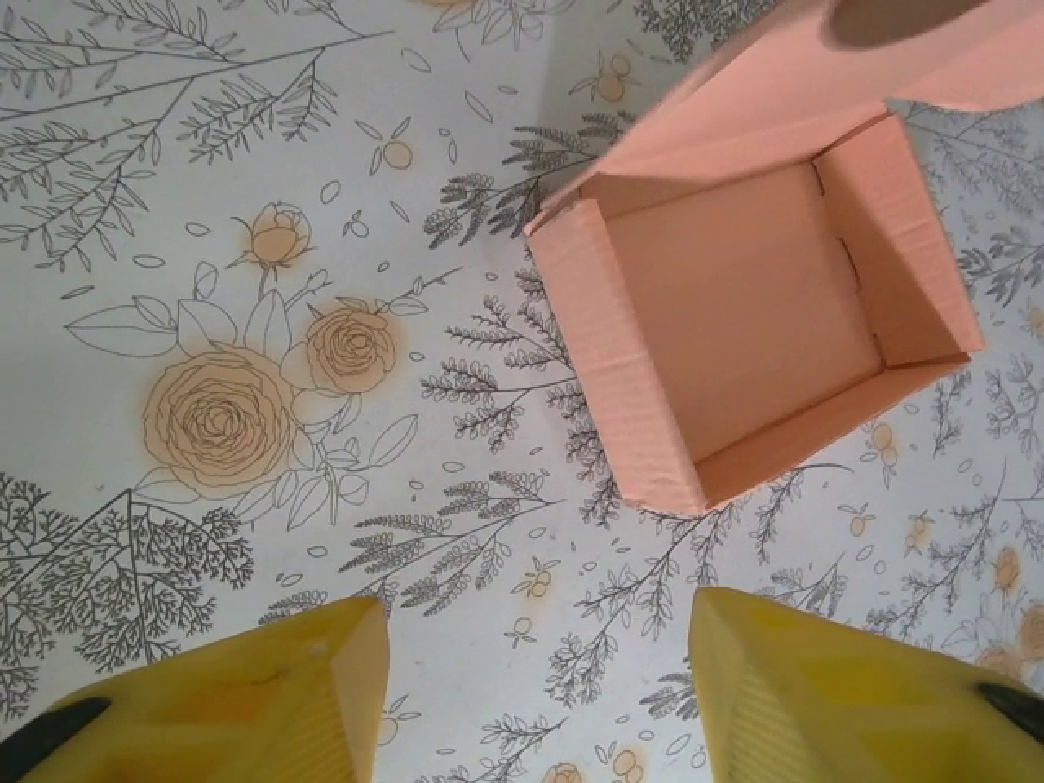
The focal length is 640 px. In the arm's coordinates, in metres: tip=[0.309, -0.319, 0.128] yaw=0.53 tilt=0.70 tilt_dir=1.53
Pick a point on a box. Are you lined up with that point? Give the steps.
Box: at (749, 328)
Where the gripper would land if lowered straight down: (387, 548)
Error right in the picture ≈ 0.142 m
Error up in the picture ≈ 0.078 m
Picture right, in the arm's axes = (cos(yaw), sin(yaw)) = (cos(0.53), sin(0.53)) = (0.863, 0.506)
Picture up, in the arm's axes = (-sin(yaw), cos(yaw)) = (-0.506, 0.863)
Move = error right * picture right + error up * picture up = 0.142 * (0.863, 0.506) + 0.078 * (-0.506, 0.863) = (0.083, 0.139) m
Target = tip + move = (0.309, -0.319) + (0.083, 0.139) = (0.392, -0.180) m
Length of the move = sqrt(0.083^2 + 0.139^2) = 0.162 m
Lined up (within 0.02 m)? 0.162 >= 0.02, so no
